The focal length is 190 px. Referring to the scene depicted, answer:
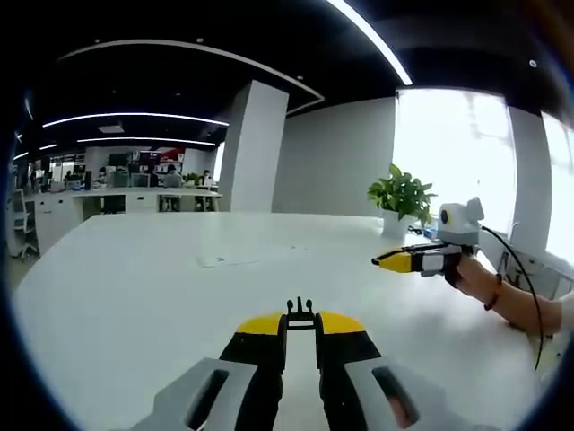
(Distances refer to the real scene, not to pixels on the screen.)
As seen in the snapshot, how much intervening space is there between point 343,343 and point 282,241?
486 millimetres

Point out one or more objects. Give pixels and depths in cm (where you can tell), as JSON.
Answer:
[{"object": "wide white table", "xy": [134, 296]}, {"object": "potted plant", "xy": [401, 195], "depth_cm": 76.0}]

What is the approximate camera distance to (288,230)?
2.314 ft

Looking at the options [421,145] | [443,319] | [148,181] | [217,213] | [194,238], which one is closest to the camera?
[443,319]

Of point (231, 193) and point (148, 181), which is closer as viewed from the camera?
point (231, 193)

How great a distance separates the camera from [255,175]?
2568mm

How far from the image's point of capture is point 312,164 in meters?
3.09

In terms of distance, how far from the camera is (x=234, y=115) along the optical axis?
2454 mm

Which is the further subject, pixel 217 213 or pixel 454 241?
pixel 217 213

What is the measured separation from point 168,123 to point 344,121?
183.61 inches

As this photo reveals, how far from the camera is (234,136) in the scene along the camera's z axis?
7.908 ft

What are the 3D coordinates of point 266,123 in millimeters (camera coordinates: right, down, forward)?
(-417, -1470, 2425)

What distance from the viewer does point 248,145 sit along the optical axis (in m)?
2.39

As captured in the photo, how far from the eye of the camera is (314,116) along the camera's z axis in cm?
297.3

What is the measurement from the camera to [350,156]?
2562 mm

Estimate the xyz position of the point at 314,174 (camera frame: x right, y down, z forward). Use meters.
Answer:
(0.307, -0.852, 3.073)

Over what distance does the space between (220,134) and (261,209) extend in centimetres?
345.5

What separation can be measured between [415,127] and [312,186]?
6.230 ft
